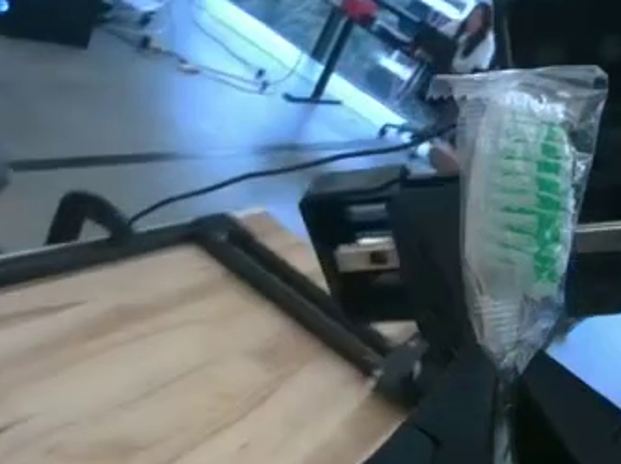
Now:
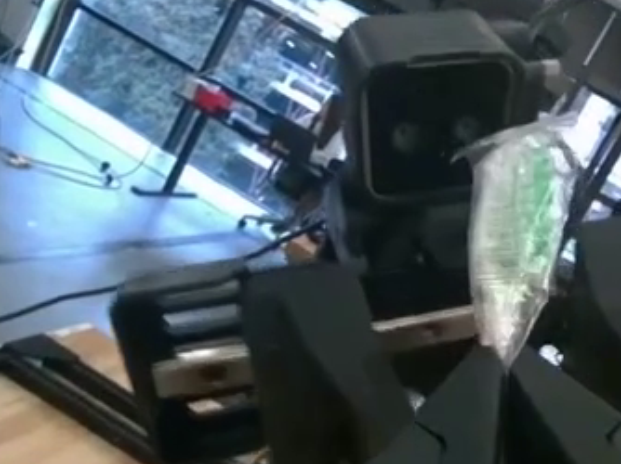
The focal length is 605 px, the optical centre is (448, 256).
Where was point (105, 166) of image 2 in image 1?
[260, 72]
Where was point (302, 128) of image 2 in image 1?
[444, 36]
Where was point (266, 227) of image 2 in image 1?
[406, 135]
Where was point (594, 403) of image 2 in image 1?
on the gripper
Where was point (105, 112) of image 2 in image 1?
[259, 21]
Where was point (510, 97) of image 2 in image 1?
moved
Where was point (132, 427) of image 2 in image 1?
[299, 298]
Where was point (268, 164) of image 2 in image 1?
[408, 74]
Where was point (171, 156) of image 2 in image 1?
[319, 65]
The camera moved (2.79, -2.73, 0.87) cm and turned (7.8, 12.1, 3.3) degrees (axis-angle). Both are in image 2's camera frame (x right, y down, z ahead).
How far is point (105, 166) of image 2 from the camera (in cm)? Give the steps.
Match in image 1: (260, 72)
Lens distortion: small
With the camera's turn undone = (260, 72) rotated by (-7.8, -12.1, -3.3) degrees = (107, 162)
Shift in y = 162 - 166 = -4 px, too small to triangulate
Depth: about 425.2 cm
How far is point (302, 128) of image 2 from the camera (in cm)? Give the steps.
Match in image 1: (444, 36)
Lens distortion: small
With the camera's turn undone = (444, 36) rotated by (-7.8, -12.1, -3.3) degrees = (306, 125)
Shift in x = 306 - 302 = 4 px, too small to triangulate
Depth: about 414.2 cm
